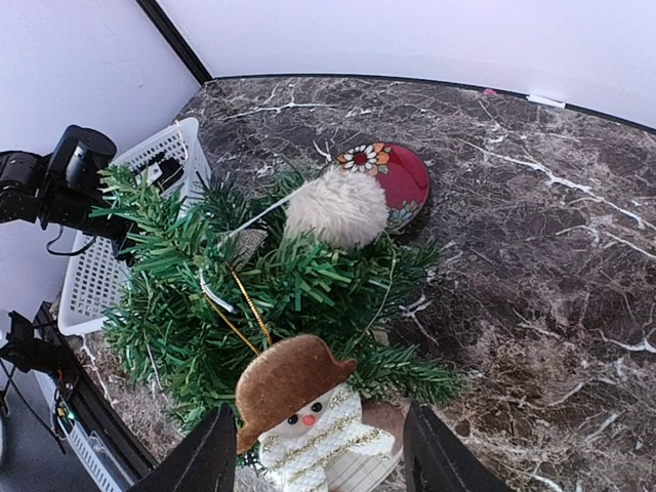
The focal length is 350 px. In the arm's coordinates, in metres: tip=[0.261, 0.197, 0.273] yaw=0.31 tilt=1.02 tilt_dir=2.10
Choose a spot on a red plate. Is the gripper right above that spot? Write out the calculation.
Red plate: at (398, 168)
Spot straight below the gripper: (367, 427)
Error right in the picture ~ 0.023 m
Error up in the picture ~ 0.317 m
Picture right, in the arm's axes = (cos(yaw), sin(yaw)) = (cos(0.31), sin(0.31)) = (0.952, 0.305)
Picture up, in the arm's axes = (-sin(yaw), cos(yaw)) = (-0.305, 0.952)
Move = error right * picture right + error up * picture up = 0.023 * (0.952, 0.305) + 0.317 * (-0.305, 0.952) = (-0.075, 0.309) m
Goal = tip + move = (0.261, 0.197) + (-0.075, 0.309) = (0.186, 0.506) m
Length of the move = sqrt((-0.075)**2 + 0.309**2) = 0.318 m
Lined up (within 0.02 m)? 0.318 >= 0.02, so no
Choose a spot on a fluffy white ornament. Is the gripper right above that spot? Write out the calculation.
Fluffy white ornament: at (337, 208)
Spot straight below the gripper: (367, 427)
Error right in the picture ~ -0.002 m
Error up in the picture ~ 0.101 m
Picture right, in the arm's axes = (cos(yaw), sin(yaw)) = (cos(0.31), sin(0.31)) = (0.952, 0.305)
Picture up, in the arm's axes = (-sin(yaw), cos(yaw)) = (-0.305, 0.952)
Move = error right * picture right + error up * picture up = -0.002 * (0.952, 0.305) + 0.101 * (-0.305, 0.952) = (-0.033, 0.096) m
Goal = tip + move = (0.261, 0.197) + (-0.033, 0.096) = (0.228, 0.293) m
Length of the move = sqrt((-0.033)**2 + 0.096**2) = 0.102 m
Lined up (within 0.02 m)? 0.102 >= 0.02, so no
